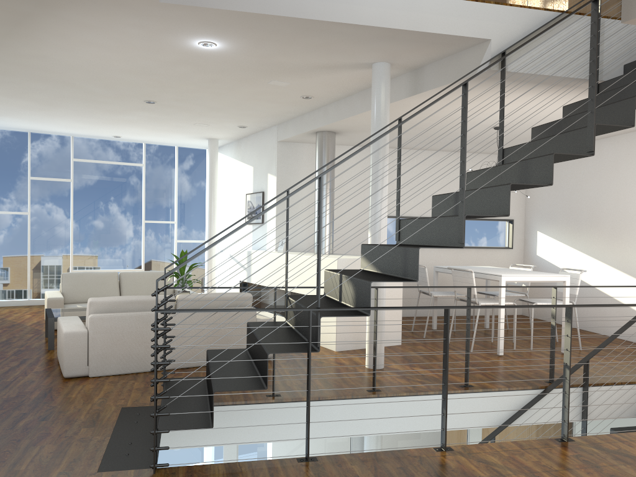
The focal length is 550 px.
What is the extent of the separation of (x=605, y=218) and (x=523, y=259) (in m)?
1.59

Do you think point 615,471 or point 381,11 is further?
point 381,11

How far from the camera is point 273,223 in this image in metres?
6.88

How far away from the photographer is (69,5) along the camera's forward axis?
332 centimetres

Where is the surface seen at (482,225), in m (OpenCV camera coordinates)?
(2.27, -0.38, 7.58)

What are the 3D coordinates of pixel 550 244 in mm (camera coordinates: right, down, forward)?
(2988, -109, 7074)

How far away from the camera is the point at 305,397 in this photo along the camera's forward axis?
11.7ft

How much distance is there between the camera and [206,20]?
11.5 feet

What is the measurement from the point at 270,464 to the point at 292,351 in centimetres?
52

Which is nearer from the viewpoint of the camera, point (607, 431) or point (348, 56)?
point (348, 56)

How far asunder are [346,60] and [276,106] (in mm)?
1698

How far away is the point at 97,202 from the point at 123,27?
16.2ft

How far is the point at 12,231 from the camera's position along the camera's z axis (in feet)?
24.9

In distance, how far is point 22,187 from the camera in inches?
300

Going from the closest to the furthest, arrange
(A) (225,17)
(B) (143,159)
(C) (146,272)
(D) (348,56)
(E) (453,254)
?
(A) (225,17), (D) (348,56), (C) (146,272), (E) (453,254), (B) (143,159)

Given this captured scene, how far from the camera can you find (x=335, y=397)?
3586mm

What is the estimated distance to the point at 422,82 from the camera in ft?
14.4

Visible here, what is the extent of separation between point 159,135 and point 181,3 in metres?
4.64

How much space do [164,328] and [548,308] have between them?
597cm

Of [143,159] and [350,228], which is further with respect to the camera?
[143,159]

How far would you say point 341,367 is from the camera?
14.3 ft

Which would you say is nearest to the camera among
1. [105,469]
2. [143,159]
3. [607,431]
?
[105,469]

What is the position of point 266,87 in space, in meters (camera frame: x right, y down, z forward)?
(-0.48, -1.53, 5.07)
